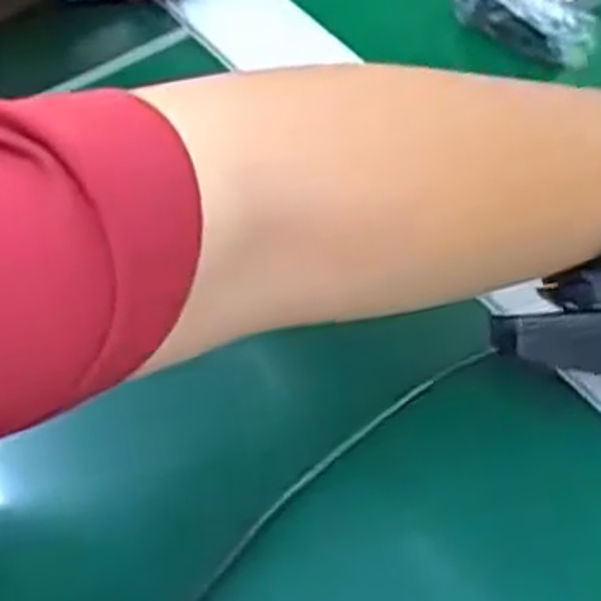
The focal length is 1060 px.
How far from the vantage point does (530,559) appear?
1.237 ft

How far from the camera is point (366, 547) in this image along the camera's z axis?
1.265ft

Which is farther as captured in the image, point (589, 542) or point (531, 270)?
point (589, 542)

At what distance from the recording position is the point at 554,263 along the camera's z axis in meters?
0.34

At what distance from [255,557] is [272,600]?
0.054ft

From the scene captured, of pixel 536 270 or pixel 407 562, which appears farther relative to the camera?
pixel 407 562

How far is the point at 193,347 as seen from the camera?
301 millimetres

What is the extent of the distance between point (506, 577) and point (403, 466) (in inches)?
2.04

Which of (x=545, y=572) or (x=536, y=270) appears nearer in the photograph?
(x=536, y=270)

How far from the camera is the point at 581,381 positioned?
367 millimetres

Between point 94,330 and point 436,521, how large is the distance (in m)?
0.18

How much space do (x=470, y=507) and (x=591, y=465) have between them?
45 mm

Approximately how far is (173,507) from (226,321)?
0.427 feet

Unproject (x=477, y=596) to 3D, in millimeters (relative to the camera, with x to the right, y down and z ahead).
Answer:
(62, 104, 379)

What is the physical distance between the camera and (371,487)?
38.6 centimetres

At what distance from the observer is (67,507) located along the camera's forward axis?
405 millimetres

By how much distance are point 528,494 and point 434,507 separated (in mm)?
33

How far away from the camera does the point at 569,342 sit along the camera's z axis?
0.35 meters

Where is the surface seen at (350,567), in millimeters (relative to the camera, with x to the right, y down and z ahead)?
(18, 95, 385)

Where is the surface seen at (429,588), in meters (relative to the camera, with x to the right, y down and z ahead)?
(0.046, 0.101, 0.382)

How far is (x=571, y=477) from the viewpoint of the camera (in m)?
0.37
